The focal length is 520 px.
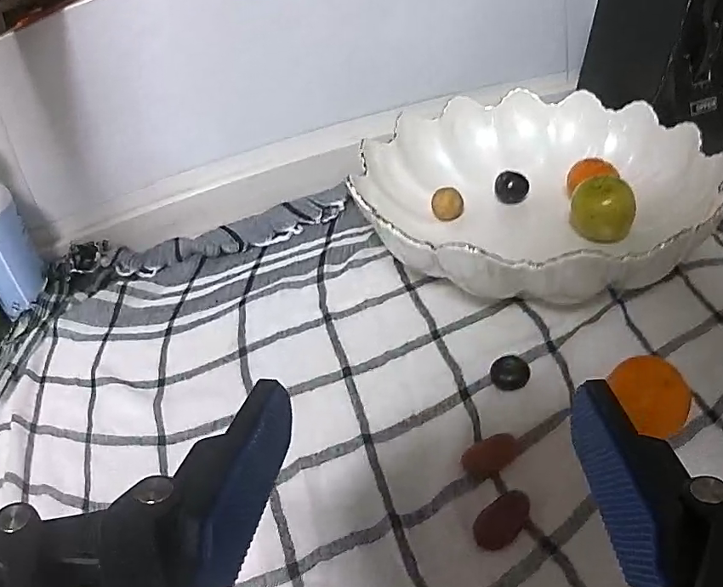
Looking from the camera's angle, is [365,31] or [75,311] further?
[365,31]

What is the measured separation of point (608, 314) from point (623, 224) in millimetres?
72

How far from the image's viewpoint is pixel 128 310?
1.358ft

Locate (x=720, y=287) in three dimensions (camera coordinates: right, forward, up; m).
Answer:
(0.247, 0.300, 0.000)

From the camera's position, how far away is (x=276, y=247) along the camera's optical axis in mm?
449

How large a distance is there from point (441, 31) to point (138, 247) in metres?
0.365

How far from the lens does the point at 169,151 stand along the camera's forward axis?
1.503 ft

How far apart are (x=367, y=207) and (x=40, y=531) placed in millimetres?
291

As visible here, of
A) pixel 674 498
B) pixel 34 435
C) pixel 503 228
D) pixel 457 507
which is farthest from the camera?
pixel 503 228

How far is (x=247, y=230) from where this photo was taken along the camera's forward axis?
470 millimetres

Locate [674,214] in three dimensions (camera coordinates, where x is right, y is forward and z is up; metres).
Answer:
(0.234, 0.340, 0.057)

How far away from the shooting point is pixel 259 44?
42.9 centimetres

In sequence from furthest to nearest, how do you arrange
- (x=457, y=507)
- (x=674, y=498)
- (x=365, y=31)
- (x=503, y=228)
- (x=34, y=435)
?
(x=365, y=31) → (x=503, y=228) → (x=34, y=435) → (x=457, y=507) → (x=674, y=498)

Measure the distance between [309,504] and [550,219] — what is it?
0.280m

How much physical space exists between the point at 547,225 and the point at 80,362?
38.5 centimetres

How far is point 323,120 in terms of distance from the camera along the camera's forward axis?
1.607 feet

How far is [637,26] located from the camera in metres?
0.378

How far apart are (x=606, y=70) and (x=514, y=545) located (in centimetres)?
44.7

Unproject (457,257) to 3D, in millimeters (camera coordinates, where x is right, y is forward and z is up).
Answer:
(52, 282, 20)

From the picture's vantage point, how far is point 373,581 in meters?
0.209

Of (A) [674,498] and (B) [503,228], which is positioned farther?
(B) [503,228]

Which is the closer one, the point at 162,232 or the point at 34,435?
the point at 34,435

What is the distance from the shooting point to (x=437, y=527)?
0.738 ft
